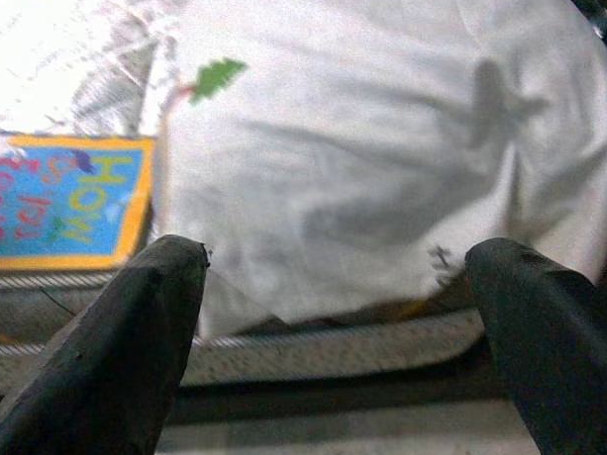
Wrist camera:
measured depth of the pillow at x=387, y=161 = 248 millimeters.
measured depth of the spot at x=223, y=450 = 638 millimeters.
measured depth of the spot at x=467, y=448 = 637 millimeters.
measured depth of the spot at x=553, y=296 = 69 millimeters.
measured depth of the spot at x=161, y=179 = 297 millimeters.
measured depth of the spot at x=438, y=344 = 428 millimeters.
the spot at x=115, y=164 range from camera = 416 millimeters.
